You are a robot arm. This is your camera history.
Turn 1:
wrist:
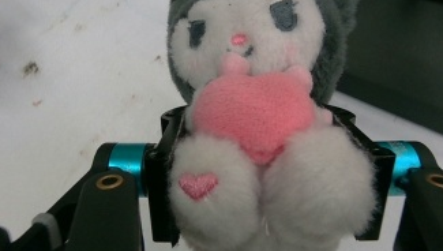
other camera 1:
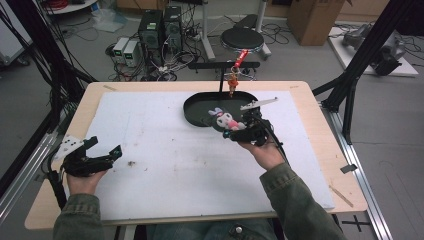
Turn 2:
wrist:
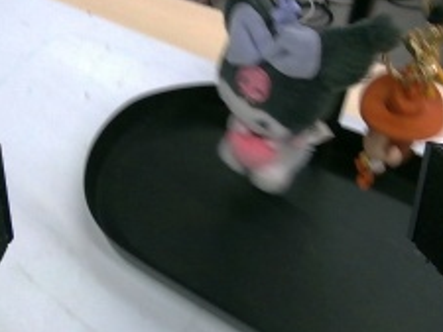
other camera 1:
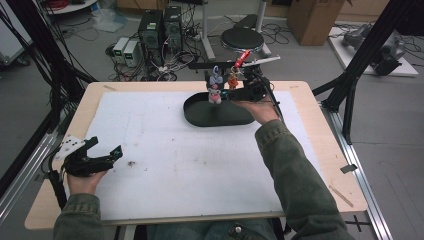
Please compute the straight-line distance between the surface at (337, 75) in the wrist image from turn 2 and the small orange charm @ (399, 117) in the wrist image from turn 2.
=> approximately 0.032 m
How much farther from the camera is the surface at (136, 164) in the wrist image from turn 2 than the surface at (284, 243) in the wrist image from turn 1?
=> 0.267 m
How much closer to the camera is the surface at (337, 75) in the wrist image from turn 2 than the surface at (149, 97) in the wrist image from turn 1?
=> 0.085 m
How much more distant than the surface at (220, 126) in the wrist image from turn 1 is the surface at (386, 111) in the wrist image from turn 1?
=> approximately 0.167 m
